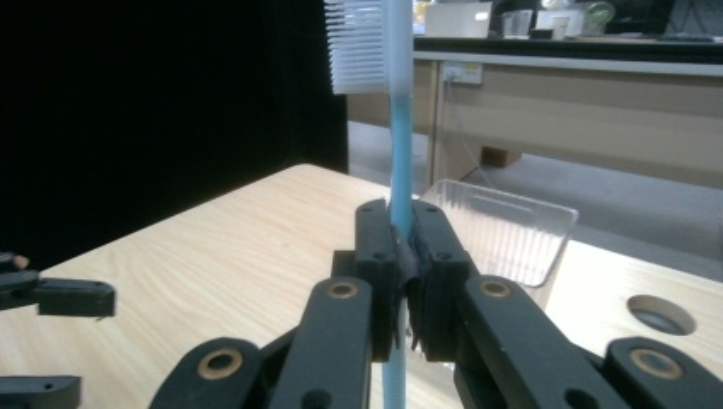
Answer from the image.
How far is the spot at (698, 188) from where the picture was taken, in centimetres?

Approximately 180.9 cm

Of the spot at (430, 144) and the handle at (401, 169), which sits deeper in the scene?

The spot at (430, 144)

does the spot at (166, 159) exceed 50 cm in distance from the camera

Yes

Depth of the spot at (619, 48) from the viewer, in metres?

Approximately 0.810 m

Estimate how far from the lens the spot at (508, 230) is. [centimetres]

Approximately 29.7 cm

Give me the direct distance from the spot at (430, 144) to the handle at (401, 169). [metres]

Approximately 1.621 m

